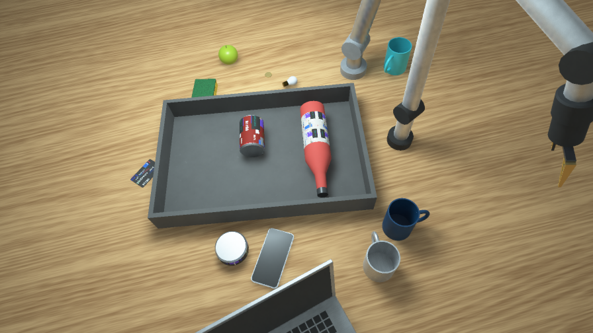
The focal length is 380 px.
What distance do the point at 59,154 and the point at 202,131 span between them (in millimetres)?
452

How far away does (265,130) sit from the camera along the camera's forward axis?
3.960 feet

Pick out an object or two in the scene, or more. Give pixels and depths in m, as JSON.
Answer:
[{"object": "bottle", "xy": [316, 143], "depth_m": 1.082}, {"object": "can", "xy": [231, 248], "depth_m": 0.983}, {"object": "phone", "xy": [273, 258], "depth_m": 0.991}, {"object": "mug", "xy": [395, 59], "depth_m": 1.241}]

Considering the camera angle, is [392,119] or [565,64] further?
[392,119]

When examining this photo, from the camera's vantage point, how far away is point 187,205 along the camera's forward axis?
3.565ft

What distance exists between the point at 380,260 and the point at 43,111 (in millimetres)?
1202

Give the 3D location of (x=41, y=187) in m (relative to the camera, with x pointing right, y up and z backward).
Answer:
(-0.766, -0.065, -1.145)

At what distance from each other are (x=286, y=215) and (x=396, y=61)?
24.70 inches

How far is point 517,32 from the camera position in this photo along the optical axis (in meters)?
1.38

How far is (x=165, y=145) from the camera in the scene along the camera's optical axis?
1.15 m

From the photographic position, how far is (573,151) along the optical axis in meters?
0.67

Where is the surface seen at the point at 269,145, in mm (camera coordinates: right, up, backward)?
(-83, 64, -1177)

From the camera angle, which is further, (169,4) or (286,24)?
(169,4)

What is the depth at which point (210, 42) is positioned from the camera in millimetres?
1429

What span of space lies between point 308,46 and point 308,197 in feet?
2.01

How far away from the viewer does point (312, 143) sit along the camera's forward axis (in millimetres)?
1086

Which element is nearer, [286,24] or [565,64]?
[565,64]

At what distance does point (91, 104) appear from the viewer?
1.30 m
